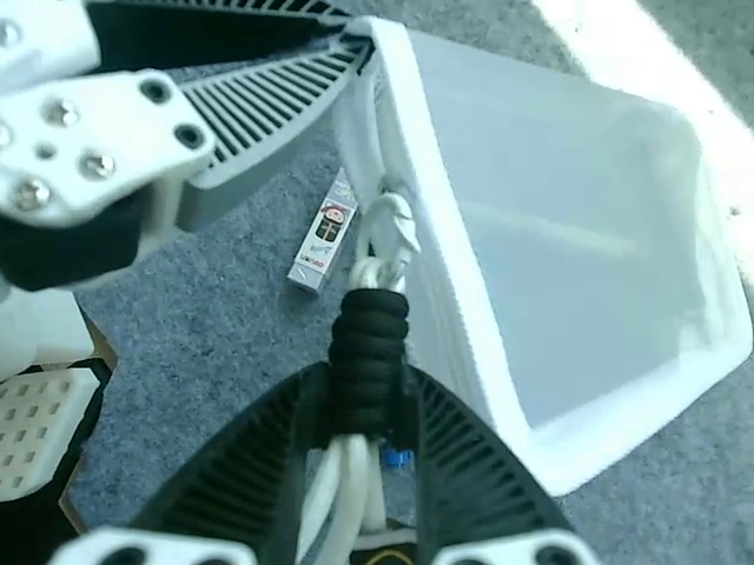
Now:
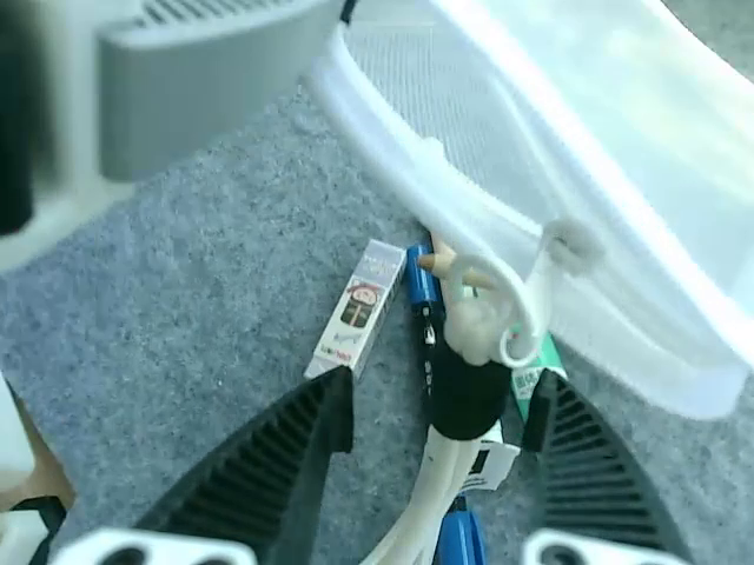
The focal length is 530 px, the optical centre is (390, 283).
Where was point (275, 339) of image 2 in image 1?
[263, 245]
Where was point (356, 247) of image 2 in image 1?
[329, 170]
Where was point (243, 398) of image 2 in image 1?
[239, 289]
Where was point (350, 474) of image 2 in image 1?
[322, 348]
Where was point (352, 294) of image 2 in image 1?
[325, 214]
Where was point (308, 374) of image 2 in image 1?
[290, 278]
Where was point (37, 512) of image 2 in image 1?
[90, 369]
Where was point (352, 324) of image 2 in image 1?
[325, 238]
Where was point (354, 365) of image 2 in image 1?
[325, 270]
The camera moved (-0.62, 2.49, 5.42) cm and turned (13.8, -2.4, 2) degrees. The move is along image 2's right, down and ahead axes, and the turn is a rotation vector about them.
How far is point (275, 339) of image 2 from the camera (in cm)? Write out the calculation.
In image 1: (263, 245)
Lens distortion: small
With the camera's turn undone = (263, 245) rotated by (-13.8, 2.4, -2) degrees = (286, 377)
Shift in y = 377 - 339 = 38 px
Pixels from centre = 377 - 283 = 94 px
Depth = (focal length · move down - pixels from centre · move ahead) / shift = (530 · 2.49 - 94 · 5.42) / 38 = (1319.7 - 509.48) / 38 = 810.22 / 38 = 21.3 cm
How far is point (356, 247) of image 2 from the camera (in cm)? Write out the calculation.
In image 1: (329, 170)
Lens distortion: small
With the camera's turn undone = (329, 170) rotated by (-13.8, 2.4, -2) degrees = (351, 301)
Shift in y = 301 - 247 = 54 px
Pixels from centre = 301 - 283 = 18 px
Depth = (focal length · move down - pixels from centre · move ahead) / shift = (530 · 2.49 - 18 · 5.42) / 54 = (1319.7 - 97.56) / 54 = 1222.14 / 54 = 22.6 cm
